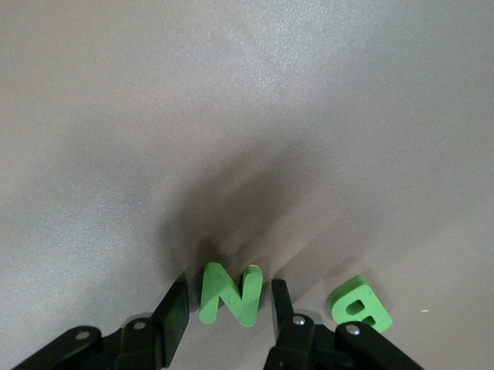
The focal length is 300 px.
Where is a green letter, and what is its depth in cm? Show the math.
Pixel: (218, 285)
Edges: (202, 292), (259, 296)
Span in pixels = √((259 − 202)² + (296 − 292)²) = 57 px
Physical span ≈ 2.9 cm
Distance = focal length × physical span ÷ span in pixels = 300 × 2.9 ÷ 57 = 15.3 cm
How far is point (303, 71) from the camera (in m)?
0.132
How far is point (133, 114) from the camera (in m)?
0.134
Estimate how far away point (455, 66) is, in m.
0.134
